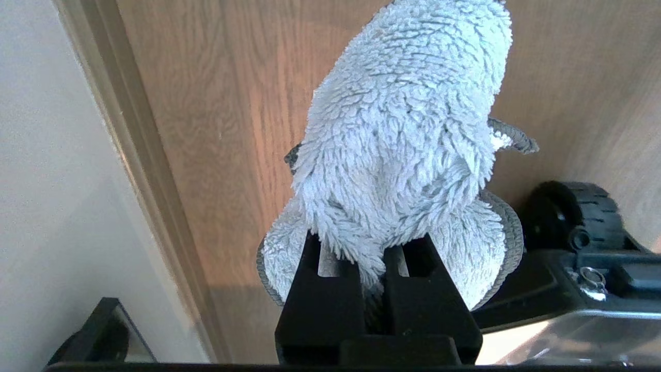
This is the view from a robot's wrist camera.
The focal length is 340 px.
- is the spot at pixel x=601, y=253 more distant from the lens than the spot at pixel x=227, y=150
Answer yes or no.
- no
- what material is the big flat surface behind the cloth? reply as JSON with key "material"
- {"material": "wood"}
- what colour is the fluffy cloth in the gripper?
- pale blue-grey
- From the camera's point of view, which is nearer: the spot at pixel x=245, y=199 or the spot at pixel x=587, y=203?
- the spot at pixel x=587, y=203
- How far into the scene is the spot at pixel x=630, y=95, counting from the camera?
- 43.2 cm
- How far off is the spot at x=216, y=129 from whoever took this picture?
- 49.7 cm
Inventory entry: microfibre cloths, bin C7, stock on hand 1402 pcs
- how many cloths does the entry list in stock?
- The entry lists 1402 pcs in stock.
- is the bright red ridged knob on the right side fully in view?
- the ridged knob is black, not red
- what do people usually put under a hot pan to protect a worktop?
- a trivet
